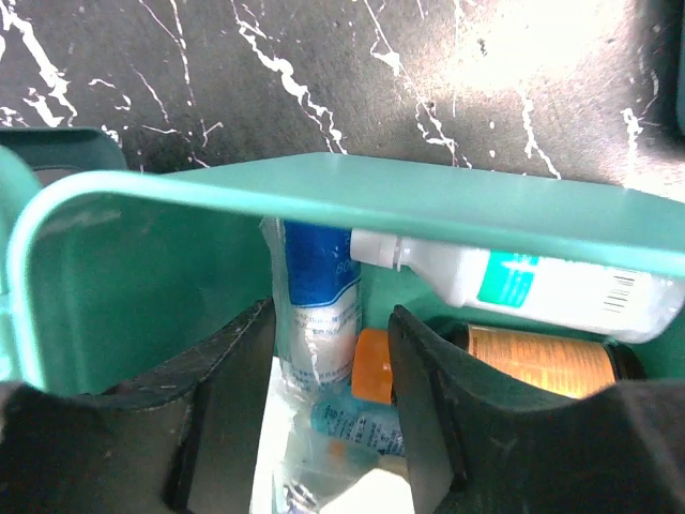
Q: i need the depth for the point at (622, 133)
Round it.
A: 6 in
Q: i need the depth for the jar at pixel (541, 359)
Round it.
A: 6 in
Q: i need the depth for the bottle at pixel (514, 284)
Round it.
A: 5 in
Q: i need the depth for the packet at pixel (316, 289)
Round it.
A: 6 in
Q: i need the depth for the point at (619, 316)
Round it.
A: 5 in
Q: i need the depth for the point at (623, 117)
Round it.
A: 6 in
